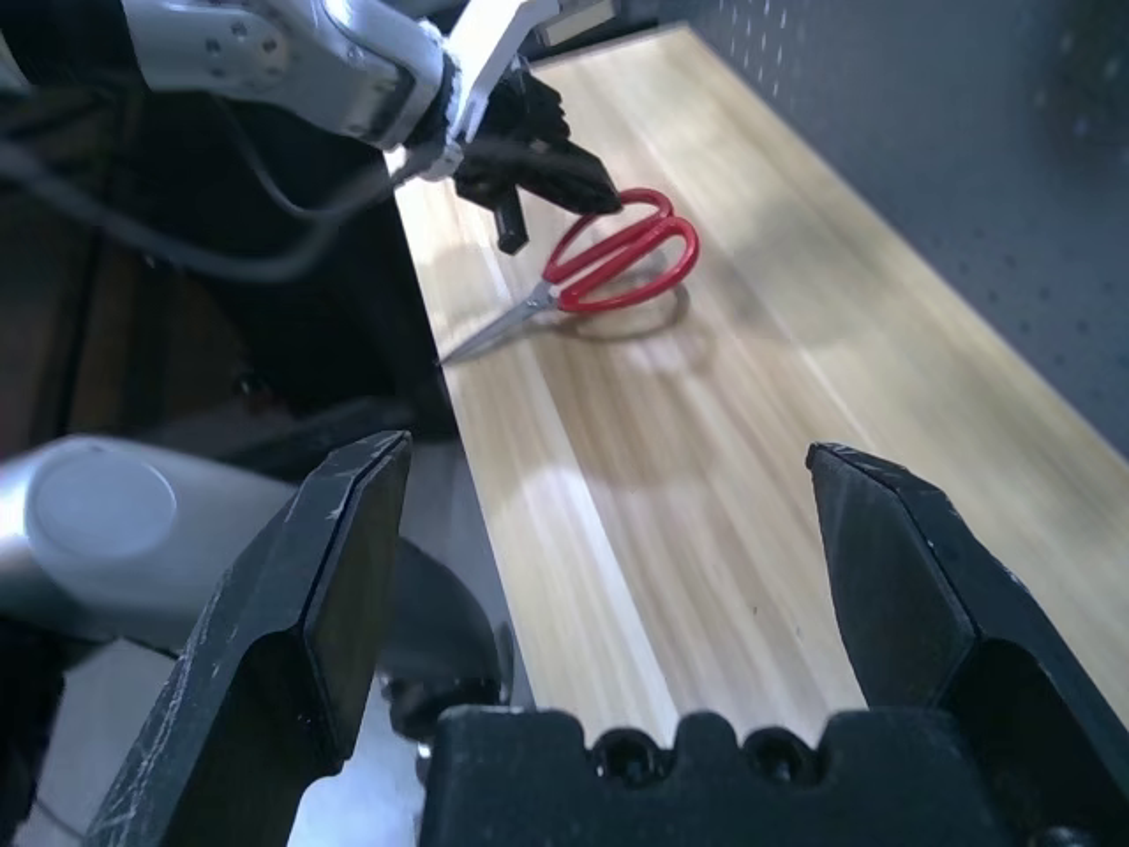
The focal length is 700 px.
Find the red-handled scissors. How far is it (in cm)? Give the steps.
Pixel: (570, 281)
Endpoints: (457, 359), (681, 218)
Size in pixels = sqrt((681 - 457)**2 + (359 - 218)**2) = 265 px
True size ~ 15.1 cm
Distance = focal length * true size / size in pixels = 700 * 15.1 / 265 = 39.9 cm
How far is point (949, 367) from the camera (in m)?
0.36
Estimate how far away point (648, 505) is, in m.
0.33
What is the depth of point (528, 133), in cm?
35.2
